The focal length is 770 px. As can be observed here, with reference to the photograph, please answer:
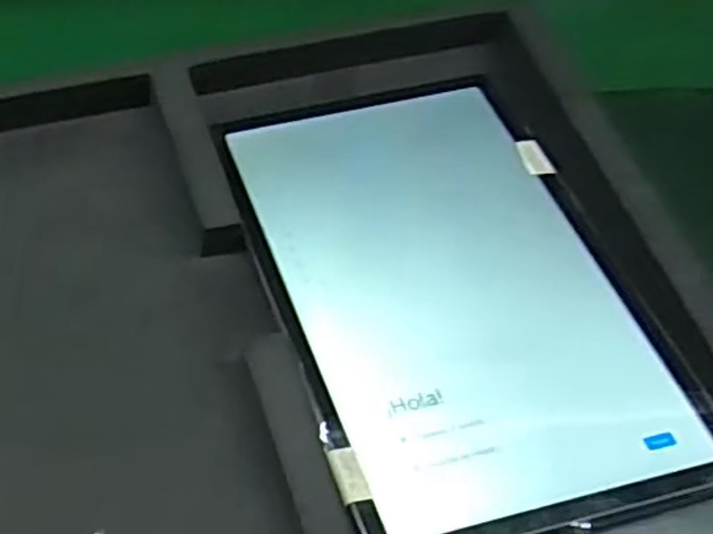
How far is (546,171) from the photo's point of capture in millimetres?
438

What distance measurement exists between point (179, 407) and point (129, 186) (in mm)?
126

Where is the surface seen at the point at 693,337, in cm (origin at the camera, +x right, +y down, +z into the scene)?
(14.6, 3.5, 39.0)

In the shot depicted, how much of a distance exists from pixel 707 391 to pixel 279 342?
186 millimetres

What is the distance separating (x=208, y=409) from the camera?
0.35 m

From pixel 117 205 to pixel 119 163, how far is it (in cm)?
2.5

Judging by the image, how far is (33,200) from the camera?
0.39 metres

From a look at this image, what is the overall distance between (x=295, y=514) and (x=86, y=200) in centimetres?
20.2

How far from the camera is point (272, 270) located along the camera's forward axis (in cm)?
37.3

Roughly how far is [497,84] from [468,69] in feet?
0.06

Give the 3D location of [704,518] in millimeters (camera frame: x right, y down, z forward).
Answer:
(155, 118, 385)

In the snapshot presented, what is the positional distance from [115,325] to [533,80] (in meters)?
0.26

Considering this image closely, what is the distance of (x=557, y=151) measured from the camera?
1.466ft

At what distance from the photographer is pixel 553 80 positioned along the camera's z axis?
1.526ft

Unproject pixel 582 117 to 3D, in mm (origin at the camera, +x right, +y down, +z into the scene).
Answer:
(109, -73, 453)

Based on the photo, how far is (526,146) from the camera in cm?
44.8

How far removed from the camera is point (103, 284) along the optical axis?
0.38 metres

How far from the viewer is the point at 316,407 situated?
1.088 feet
